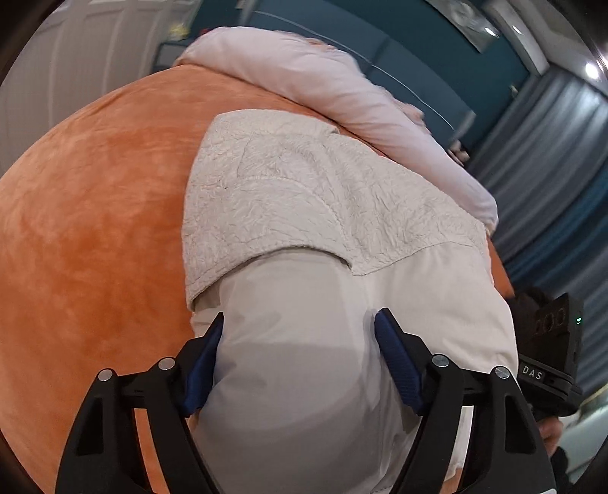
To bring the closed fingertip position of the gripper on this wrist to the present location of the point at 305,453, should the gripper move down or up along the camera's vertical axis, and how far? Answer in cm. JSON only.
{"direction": "down", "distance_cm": 3.0}

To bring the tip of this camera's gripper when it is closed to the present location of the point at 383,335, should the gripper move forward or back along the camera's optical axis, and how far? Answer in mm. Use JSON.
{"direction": "back", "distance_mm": 37}

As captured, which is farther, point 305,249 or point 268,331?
point 305,249

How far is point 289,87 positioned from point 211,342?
0.839 metres

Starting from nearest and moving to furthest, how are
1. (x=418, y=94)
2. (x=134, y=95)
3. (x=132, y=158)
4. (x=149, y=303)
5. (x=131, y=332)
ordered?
(x=131, y=332) → (x=149, y=303) → (x=132, y=158) → (x=134, y=95) → (x=418, y=94)

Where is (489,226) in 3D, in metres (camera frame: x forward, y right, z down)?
(1.073, 1.093, -0.173)

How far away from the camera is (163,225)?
220 mm

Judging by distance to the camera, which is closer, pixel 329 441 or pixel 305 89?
pixel 329 441

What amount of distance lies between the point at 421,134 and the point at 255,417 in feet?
3.250

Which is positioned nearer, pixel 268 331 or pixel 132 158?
pixel 268 331

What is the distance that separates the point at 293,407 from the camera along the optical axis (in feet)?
0.216

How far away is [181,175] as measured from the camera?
27.1cm

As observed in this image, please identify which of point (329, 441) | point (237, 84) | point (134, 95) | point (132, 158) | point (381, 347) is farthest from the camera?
point (237, 84)

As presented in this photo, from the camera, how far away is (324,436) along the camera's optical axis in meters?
0.062

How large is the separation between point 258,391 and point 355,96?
0.871m

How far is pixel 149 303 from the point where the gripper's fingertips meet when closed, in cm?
14.1

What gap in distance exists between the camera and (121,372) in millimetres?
124

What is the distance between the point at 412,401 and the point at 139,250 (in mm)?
241

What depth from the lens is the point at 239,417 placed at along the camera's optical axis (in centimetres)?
6.2

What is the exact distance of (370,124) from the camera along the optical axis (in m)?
0.723

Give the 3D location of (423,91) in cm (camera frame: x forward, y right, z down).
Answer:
(124.9, 86.4, -120.2)

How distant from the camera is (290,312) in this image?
0.086 meters

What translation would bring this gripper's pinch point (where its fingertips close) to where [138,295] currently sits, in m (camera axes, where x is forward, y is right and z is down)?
(0.036, -0.146, 0.000)

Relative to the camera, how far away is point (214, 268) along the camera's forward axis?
108mm

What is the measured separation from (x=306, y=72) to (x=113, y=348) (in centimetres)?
86.4

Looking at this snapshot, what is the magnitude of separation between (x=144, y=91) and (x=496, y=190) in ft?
7.356

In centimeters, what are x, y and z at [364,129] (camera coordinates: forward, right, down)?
(73.9, 21.4, -45.4)
